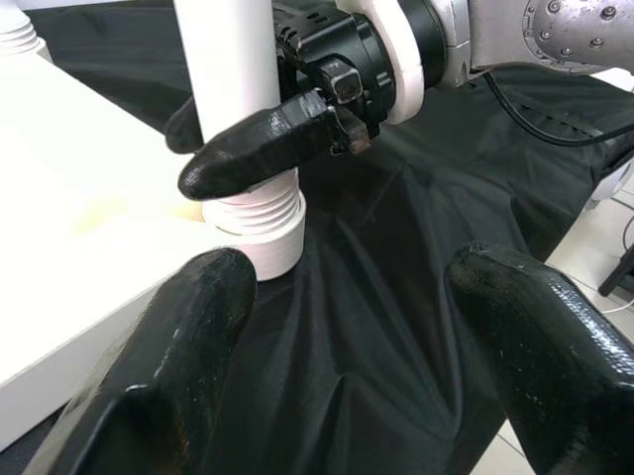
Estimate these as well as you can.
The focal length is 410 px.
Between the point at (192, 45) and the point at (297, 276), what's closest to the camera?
Looks like the point at (192, 45).
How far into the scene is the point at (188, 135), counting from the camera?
It's 19 cm away.
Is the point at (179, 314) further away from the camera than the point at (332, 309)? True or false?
false
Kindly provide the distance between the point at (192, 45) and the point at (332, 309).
13 cm
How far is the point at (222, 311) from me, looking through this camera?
The point at (222, 311) sits about 8 cm away.
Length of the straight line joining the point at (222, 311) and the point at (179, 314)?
About 1 cm apart.
